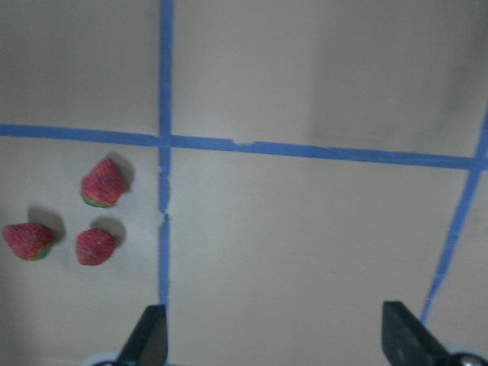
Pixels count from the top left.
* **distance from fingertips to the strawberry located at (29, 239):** 0.249 m
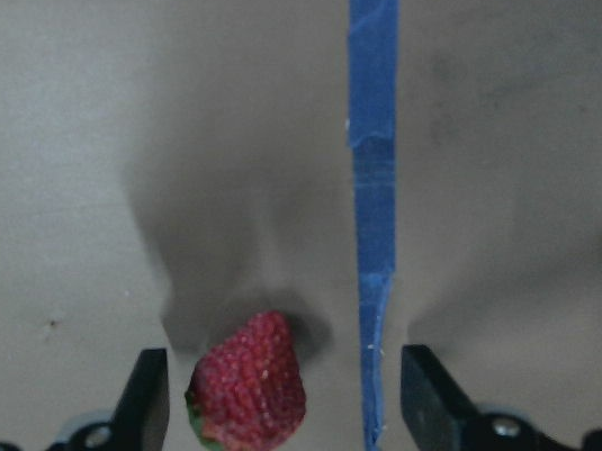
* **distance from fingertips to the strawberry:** 0.033 m
